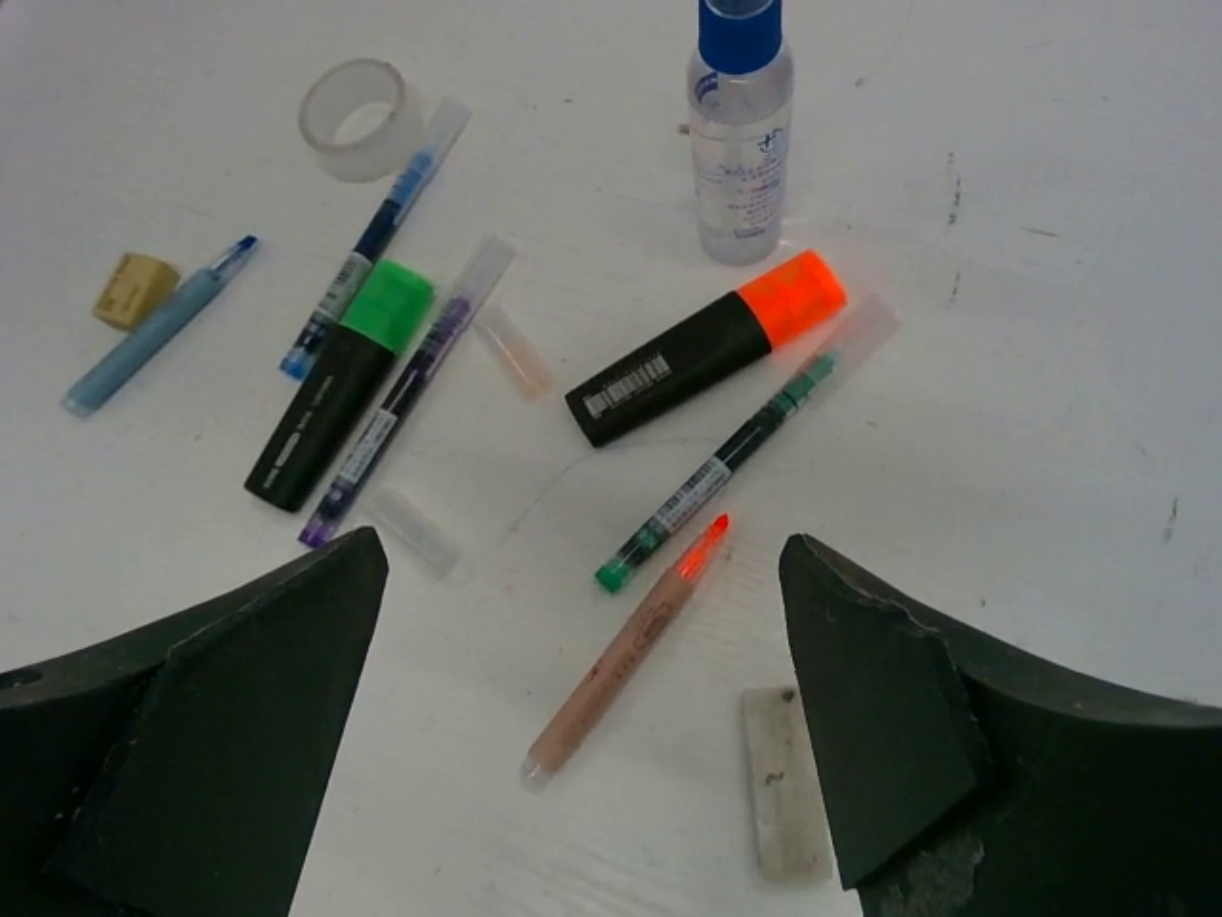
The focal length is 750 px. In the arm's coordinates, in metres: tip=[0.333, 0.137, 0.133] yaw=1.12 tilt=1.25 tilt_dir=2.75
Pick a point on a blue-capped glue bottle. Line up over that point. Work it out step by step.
Blue-capped glue bottle: pixel (739, 71)
Spot straight below the gripper: (647, 630)
Offset right in the picture: about 0.038 m
Offset up in the picture: about 0.139 m
Picture right, in the arm's axes = (cos(yaw), sin(yaw)) = (cos(1.12), sin(1.12)) = (0.436, 0.900)
Picture up, in the arm's axes = (-sin(yaw), cos(yaw)) = (-0.900, 0.436)
Move = offset right * picture right + offset up * picture up = 0.038 * (0.436, 0.900) + 0.139 * (-0.900, 0.436) = (-0.109, 0.095) m
Goal = tip + move = (0.333, 0.137) + (-0.109, 0.095) = (0.224, 0.232) m
Length of the move = sqrt((-0.109)^2 + 0.095^2) = 0.145 m
Lined up already (within 0.02 m)? 0.145 >= 0.02, so no
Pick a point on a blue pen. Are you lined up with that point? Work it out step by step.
Blue pen: pixel (451, 115)
Spot straight below the gripper: (647, 630)
Offset right in the picture: about -0.085 m
Offset up in the picture: about 0.229 m
Picture right, in the arm's axes = (cos(yaw), sin(yaw)) = (cos(1.12), sin(1.12)) = (0.436, 0.900)
Picture up, in the arm's axes = (-sin(yaw), cos(yaw)) = (-0.900, 0.436)
Move = offset right * picture right + offset up * picture up = -0.085 * (0.436, 0.900) + 0.229 * (-0.900, 0.436) = (-0.243, 0.023) m
Goal = tip + move = (0.333, 0.137) + (-0.243, 0.023) = (0.090, 0.160) m
Length of the move = sqrt((-0.243)^2 + 0.023^2) = 0.244 m
Lined up (within 0.02 m)? 0.244 >= 0.02, so no
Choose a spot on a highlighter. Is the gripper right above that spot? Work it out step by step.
Highlighter: pixel (783, 304)
Spot straight below the gripper: (647, 630)
Offset right in the picture: about 0.051 m
Offset up in the picture: about 0.111 m
Picture right, in the arm's axes = (cos(yaw), sin(yaw)) = (cos(1.12), sin(1.12)) = (0.436, 0.900)
Picture up, in the arm's axes = (-sin(yaw), cos(yaw)) = (-0.900, 0.436)
Move = offset right * picture right + offset up * picture up = 0.051 * (0.436, 0.900) + 0.111 * (-0.900, 0.436) = (-0.078, 0.094) m
Goal = tip + move = (0.333, 0.137) + (-0.078, 0.094) = (0.255, 0.231) m
Length of the move = sqrt((-0.078)^2 + 0.094^2) = 0.122 m
Lined up (within 0.02 m)? 0.122 >= 0.02, so no
